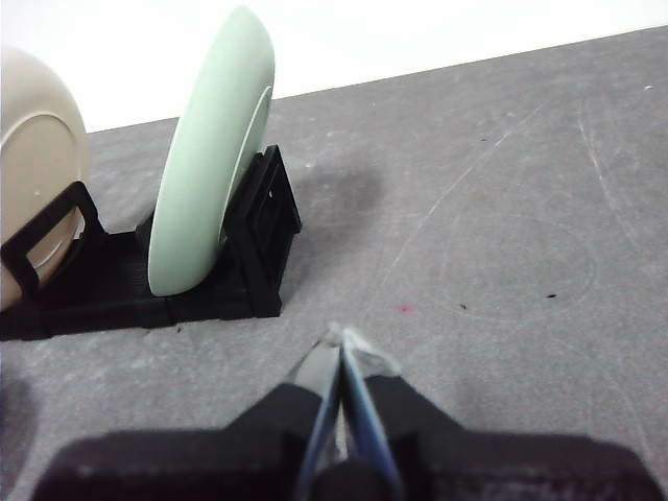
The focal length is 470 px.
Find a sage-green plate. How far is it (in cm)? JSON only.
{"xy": [219, 133], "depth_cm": 24.3}
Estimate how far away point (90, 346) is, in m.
0.335
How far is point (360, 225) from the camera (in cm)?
39.7
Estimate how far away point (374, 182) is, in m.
0.456
